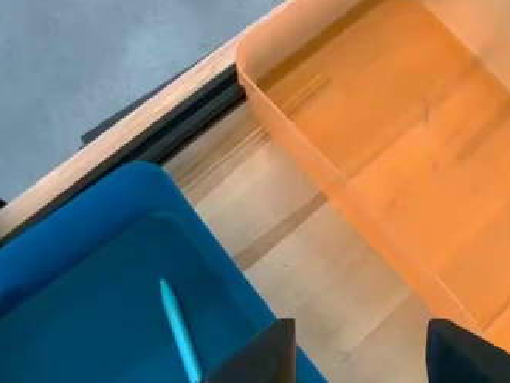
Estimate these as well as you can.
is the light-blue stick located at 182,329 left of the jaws Yes.
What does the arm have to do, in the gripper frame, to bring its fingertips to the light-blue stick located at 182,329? Left 0.104 meters, down 0.101 meters, forward 0.196 meters.
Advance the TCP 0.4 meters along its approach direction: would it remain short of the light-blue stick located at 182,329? No.
